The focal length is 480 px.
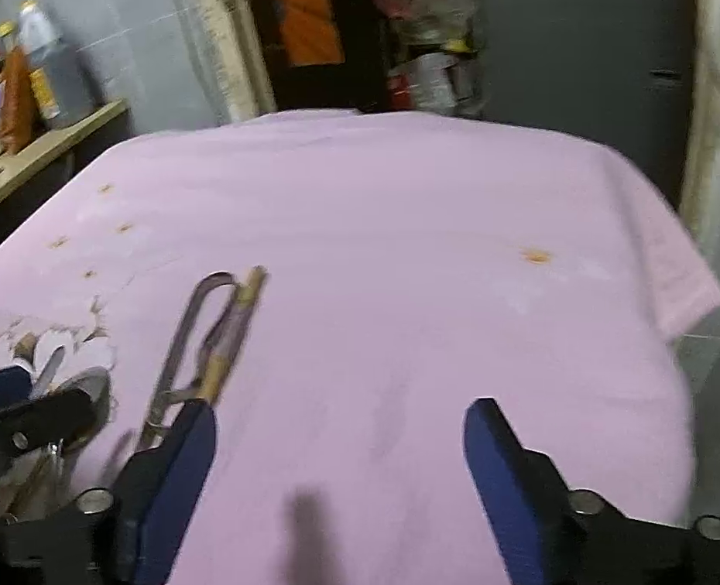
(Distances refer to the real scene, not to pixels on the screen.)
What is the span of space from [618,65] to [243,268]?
2.985ft

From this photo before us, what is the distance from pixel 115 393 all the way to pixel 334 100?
1.419 meters

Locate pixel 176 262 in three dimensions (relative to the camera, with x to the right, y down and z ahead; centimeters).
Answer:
(-10.8, -1.7, 26.7)

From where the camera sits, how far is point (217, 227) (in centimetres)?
28.5

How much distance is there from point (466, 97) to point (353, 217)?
140.6cm

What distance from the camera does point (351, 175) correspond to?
0.982 ft

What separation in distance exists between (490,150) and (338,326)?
170 mm

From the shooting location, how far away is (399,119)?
347 mm

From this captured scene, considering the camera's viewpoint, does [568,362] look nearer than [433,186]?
Yes

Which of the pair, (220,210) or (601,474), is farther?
(220,210)

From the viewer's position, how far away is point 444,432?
0.526 ft

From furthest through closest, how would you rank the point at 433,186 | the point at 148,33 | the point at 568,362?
the point at 148,33 → the point at 433,186 → the point at 568,362

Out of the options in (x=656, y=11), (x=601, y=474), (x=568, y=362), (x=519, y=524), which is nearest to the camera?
(x=519, y=524)

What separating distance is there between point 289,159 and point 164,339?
0.165 metres

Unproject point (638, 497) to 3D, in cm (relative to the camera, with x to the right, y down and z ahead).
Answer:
(8.9, 6.5, 12.3)

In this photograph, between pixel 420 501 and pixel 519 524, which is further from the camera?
pixel 420 501

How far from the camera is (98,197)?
13.60 inches

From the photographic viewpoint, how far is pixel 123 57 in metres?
0.666

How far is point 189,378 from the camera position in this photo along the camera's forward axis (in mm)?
199

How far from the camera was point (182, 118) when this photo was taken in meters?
0.726

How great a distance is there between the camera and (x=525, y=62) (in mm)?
836

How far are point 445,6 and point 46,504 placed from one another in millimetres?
1949

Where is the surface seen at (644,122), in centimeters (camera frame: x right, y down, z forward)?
(61.2, -35.8, 84.0)
